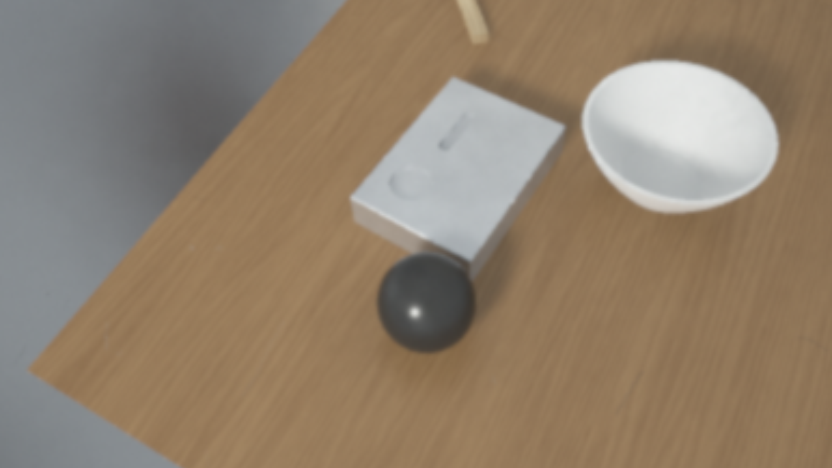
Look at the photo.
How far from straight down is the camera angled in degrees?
33
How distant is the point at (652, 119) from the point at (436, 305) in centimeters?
16
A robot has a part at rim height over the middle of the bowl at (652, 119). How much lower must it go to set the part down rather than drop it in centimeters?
4
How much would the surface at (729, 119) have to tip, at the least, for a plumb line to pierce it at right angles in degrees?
61
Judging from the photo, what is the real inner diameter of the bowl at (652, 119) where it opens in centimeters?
8
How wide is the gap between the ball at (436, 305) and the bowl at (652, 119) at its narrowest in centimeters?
8
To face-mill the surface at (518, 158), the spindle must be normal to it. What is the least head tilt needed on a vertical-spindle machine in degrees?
0
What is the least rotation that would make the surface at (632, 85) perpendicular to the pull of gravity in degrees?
65
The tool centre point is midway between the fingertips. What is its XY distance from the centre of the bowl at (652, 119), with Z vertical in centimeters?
24
